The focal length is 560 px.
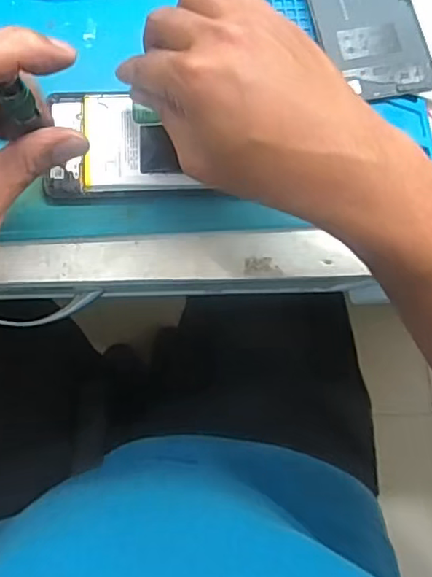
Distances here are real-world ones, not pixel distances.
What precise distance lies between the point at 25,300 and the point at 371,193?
27.0 cm

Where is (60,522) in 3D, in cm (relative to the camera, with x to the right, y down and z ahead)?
(-10.3, 14.7, 39.4)

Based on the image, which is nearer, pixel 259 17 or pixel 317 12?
pixel 259 17

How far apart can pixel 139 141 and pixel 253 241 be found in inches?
3.80

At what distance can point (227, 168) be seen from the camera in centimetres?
26.9

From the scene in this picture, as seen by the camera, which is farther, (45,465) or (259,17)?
(45,465)

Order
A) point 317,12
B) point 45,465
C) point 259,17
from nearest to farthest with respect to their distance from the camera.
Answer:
point 259,17 < point 317,12 < point 45,465

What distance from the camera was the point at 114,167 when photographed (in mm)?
342

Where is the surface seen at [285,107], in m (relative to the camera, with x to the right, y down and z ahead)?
(0.031, -0.082, 0.247)

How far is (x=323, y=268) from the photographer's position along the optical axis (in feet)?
1.22

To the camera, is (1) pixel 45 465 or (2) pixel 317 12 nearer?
(2) pixel 317 12

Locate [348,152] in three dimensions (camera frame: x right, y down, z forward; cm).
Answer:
(5.9, -6.2, 25.1)

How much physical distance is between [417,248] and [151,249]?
0.511 feet

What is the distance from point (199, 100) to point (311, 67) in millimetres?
58

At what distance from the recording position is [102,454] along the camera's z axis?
1.588ft

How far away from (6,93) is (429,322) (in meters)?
0.24

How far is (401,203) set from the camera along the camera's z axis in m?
0.26

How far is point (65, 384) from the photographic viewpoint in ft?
1.74

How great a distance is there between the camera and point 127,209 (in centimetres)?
34.8

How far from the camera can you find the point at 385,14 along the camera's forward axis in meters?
0.38

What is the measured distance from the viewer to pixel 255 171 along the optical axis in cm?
26.0

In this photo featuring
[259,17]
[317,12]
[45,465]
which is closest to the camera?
[259,17]

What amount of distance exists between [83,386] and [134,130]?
27.4cm
